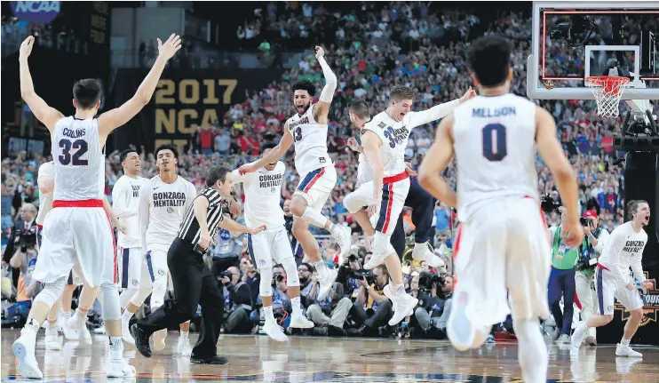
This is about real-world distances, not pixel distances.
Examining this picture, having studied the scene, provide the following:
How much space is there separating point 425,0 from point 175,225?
21.0 meters

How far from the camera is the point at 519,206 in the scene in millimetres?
6500

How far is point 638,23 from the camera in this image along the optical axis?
15.8 meters

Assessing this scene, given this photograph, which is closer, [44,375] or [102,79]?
[44,375]

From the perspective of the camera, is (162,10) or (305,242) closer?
(305,242)

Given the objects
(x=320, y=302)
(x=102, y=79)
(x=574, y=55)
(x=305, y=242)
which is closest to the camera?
(x=305, y=242)

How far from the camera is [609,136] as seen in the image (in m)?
25.4

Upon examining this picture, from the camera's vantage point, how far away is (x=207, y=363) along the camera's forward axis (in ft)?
38.4

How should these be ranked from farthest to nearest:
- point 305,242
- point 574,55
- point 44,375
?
point 574,55, point 305,242, point 44,375

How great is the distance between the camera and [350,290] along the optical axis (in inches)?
697

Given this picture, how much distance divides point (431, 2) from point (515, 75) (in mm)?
5916

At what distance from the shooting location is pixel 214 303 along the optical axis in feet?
38.4

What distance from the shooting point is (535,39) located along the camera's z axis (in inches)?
587

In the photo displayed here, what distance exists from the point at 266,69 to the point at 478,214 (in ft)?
85.2

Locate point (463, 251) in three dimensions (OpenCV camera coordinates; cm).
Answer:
(90, 41, 665)

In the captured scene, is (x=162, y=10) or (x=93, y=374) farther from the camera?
(x=162, y=10)

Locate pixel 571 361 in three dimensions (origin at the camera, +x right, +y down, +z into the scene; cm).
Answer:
(314, 220, 1280)

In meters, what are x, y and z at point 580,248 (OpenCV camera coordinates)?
(4.16, 0.94, 16.36)

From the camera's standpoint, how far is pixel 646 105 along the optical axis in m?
16.5

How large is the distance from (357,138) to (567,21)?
1227cm

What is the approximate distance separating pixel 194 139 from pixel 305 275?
1459 centimetres

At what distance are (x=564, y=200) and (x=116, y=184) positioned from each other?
9.56m

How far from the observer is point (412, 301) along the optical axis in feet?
40.9
